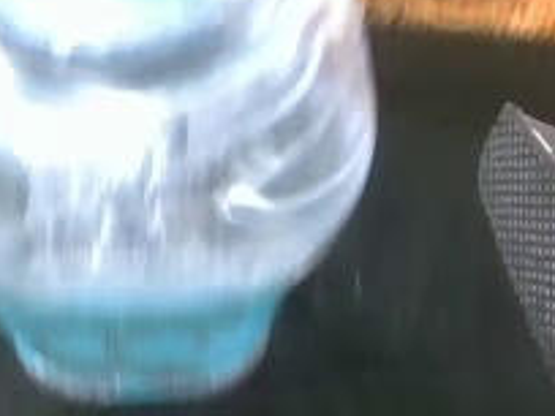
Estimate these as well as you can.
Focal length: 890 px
the surface at x=330, y=392 distance from viewpoint: 214 mm.
range the surface at x=393, y=17 to the surface at x=246, y=411: 112 mm.
the surface at x=246, y=411 z-depth: 210 mm.
